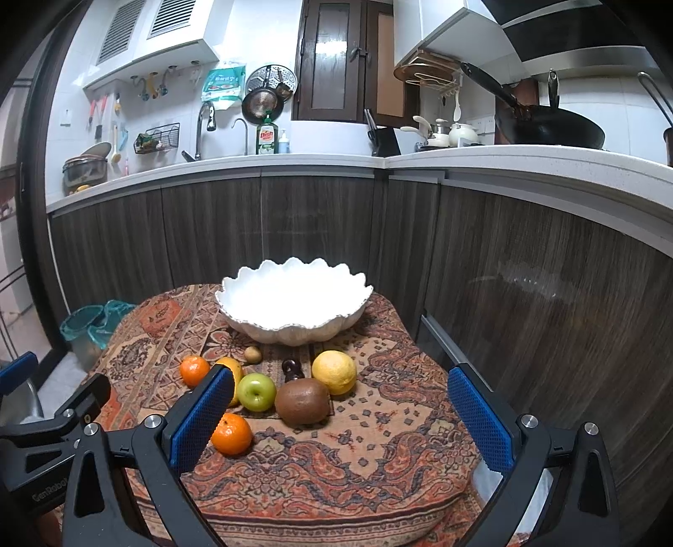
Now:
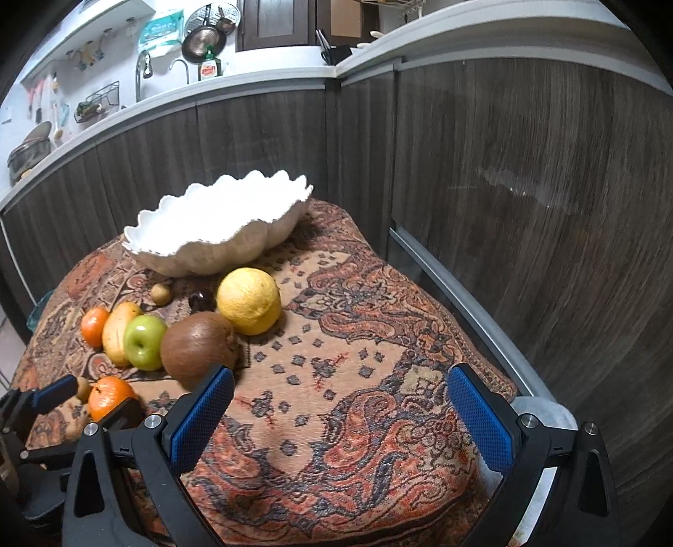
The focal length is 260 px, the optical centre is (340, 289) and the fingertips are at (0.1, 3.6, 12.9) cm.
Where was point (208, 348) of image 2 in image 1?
[319, 402]
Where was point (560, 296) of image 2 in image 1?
[541, 374]
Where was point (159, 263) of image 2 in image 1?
[255, 332]
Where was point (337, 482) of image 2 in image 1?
[392, 481]
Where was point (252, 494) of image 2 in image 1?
[340, 488]
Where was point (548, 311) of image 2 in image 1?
[532, 385]
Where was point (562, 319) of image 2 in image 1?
[541, 391]
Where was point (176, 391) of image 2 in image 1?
[279, 426]
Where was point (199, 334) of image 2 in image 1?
[313, 392]
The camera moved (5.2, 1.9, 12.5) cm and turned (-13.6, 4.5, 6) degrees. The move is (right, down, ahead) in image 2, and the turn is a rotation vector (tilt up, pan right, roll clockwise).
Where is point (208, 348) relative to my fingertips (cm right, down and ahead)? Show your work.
In image 1: (319, 402)
Lens distortion: too large to triangulate
Depth by eye ≈ 15.4 cm
Right of the camera ≈ -8.7 cm
Down from the camera ≈ 3.9 cm
From the fingertips = (right, down, depth) − fingertips = (-8.7, 3.9, 15.4) − (0.1, 3.6, 12.9) = (-8.8, 0.3, 2.5) cm
Would closing now pinch that exact spot? no
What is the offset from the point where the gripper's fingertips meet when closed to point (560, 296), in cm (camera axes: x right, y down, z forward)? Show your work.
In image 1: (541, 374)
Lens distortion: too large to triangulate
Depth by eye ≈ 18.1 cm
Right of the camera ≈ 20.9 cm
Down from the camera ≈ 0.7 cm
From the fingertips = (right, down, depth) − fingertips = (20.9, 0.7, 18.1) − (0.1, 3.6, 12.9) = (20.8, -2.9, 5.2) cm
Would closing now pinch that exact spot? no
